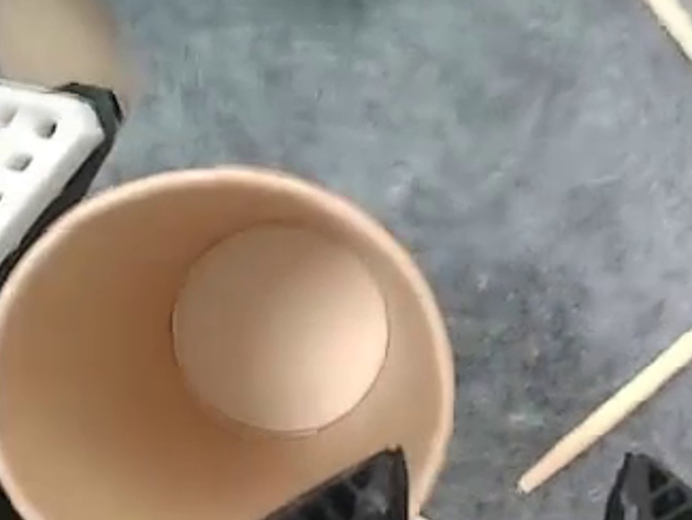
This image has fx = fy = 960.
> Is pixel (533, 71) at less than 0.3 m from the camera?
yes
> Is it pixel (203, 7) or pixel (394, 476) that's farther from the camera? Answer in a sentence.
That would be pixel (203, 7).
> Find the depth of pixel (94, 167). Tell me briefly.
Roughly 0.238 m.
> Judging by depth only, is pixel (33, 501) nearer to the viewer than pixel (143, 384)?
yes
> Please tell me the depth of pixel (522, 484) as seen from the camera. Tell me briefly.
Approximately 0.236 m.
> What distance separates pixel (33, 501) from pixel (203, 7)? Tell me briefly.
Looks like 0.122 m.
> How far is pixel (143, 384) to pixel (533, 71)? Answer in a sentence.
It comes to 0.116 m.
